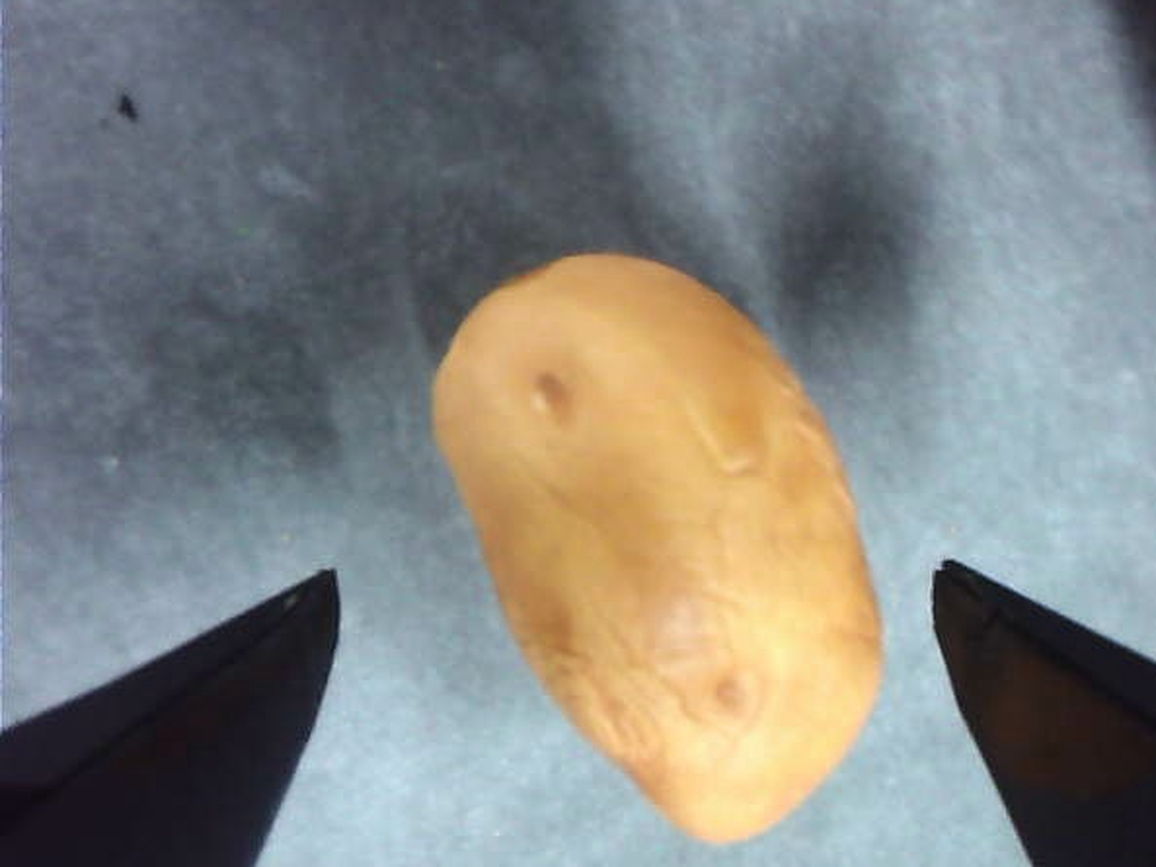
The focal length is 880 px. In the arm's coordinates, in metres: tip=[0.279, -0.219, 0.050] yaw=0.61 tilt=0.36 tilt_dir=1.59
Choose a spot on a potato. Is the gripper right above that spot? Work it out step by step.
Potato: at (663, 534)
Going straight down, the gripper lands at: (638, 595)
Error right in the image ≈ 0.000 m
Error up in the image ≈ 0.012 m
Image right, in the arm's axes = (cos(yaw), sin(yaw)) = (cos(0.61), sin(0.61)) = (0.820, 0.573)
Image up, in the arm's axes = (-sin(yaw), cos(yaw)) = (-0.573, 0.820)
Move = error right × image right + error up × image up = 0.000 × (0.820, 0.573) + 0.012 × (-0.573, 0.820) = (-0.007, 0.010) m
Target = tip + move = (0.279, -0.219) + (-0.007, 0.010) = (0.272, -0.209) m
Distance to move = √((-0.007)² + 0.010²) = 0.012 m
Lined up (within 0.02 m)? 0.012 < 0.02, so yes
